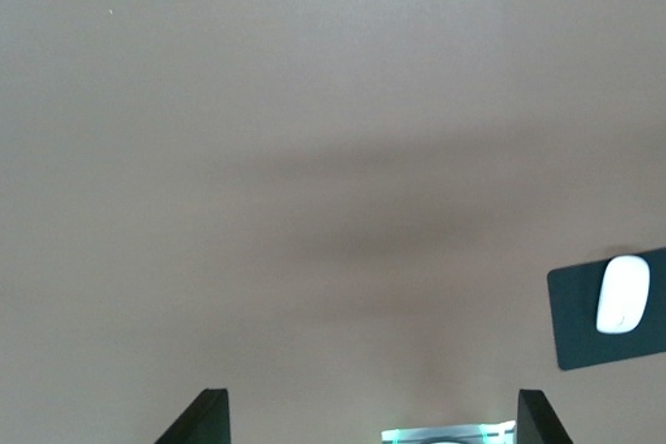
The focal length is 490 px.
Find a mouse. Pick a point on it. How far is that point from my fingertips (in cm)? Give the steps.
Where the fingertips would meet: pixel (374, 401), depth ≈ 16.4 cm
Mouse: pixel (625, 293), depth ≈ 62.0 cm
Forward = object depth − fingertip depth = 62.0 − 16.4 = 45.6 cm
Right of the fingertips ≈ 29.1 cm
Down from the fingertips ≈ 3.6 cm
Distance = √(forward² + right² + down²) = √(45.6² + 29.1² + 3.6²) = 54.2 cm
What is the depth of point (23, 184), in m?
0.579
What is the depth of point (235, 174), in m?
0.578
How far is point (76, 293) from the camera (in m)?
0.629
